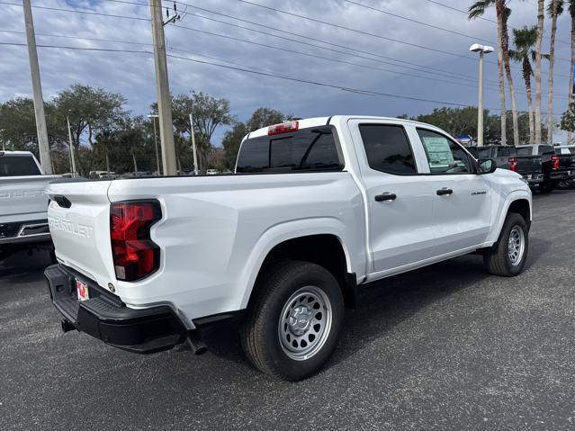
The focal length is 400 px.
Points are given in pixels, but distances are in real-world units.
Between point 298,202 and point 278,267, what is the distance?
0.47 m

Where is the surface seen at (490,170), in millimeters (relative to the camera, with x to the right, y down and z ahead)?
(2280, -505, 4536)

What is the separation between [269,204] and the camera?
259cm

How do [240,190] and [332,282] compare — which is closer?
[240,190]

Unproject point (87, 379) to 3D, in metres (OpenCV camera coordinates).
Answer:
(-1.48, 1.21, 3.00)

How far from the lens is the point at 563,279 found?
4984 mm

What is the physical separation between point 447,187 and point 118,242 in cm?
312

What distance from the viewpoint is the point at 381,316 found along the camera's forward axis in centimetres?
401

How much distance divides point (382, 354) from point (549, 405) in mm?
1117

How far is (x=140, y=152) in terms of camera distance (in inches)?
2113

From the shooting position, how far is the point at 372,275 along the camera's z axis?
11.0 ft

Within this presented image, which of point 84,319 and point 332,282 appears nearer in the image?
point 84,319

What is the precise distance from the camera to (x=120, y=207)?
2159 mm

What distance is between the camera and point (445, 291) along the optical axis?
4.72m

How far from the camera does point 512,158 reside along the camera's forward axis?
14.6 m

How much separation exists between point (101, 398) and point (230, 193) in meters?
1.67

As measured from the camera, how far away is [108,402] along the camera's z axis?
2.68 m

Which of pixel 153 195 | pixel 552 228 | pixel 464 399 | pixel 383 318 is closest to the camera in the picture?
pixel 153 195

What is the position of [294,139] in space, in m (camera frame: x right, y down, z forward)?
(0.07, -0.70, 3.73)

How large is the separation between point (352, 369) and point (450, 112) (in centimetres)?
6468

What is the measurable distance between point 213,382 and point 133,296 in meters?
1.07

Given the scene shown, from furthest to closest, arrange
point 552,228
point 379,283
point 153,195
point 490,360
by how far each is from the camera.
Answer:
point 552,228 → point 379,283 → point 490,360 → point 153,195
